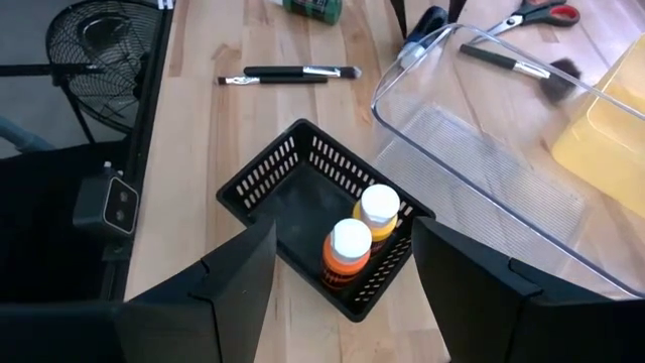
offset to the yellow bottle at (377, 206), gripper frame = right 1.1 inches, down 1.6 inches, forward 4.3 inches
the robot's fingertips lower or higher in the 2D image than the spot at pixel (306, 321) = higher
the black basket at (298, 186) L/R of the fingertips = left
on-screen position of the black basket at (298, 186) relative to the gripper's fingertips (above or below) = above
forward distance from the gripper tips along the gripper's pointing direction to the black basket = 8.7 inches
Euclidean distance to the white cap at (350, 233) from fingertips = 4.3 inches
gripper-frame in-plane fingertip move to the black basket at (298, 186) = left 1.4 inches, down 2.7 inches
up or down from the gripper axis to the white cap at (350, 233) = down
